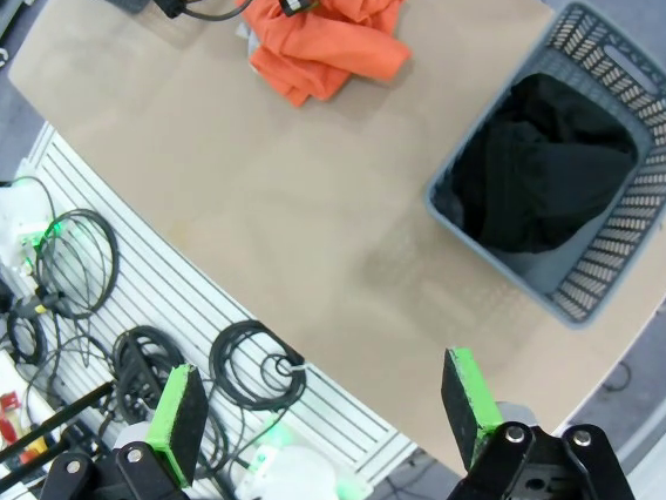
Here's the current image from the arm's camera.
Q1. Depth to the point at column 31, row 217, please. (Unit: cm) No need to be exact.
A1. 76cm

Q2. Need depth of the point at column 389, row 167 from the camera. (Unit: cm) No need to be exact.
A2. 53cm

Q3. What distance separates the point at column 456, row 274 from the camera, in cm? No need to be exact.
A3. 52cm

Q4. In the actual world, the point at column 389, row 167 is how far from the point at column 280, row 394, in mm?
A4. 450mm

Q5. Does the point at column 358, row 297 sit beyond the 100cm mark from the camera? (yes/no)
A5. no

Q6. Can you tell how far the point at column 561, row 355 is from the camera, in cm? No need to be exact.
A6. 50cm

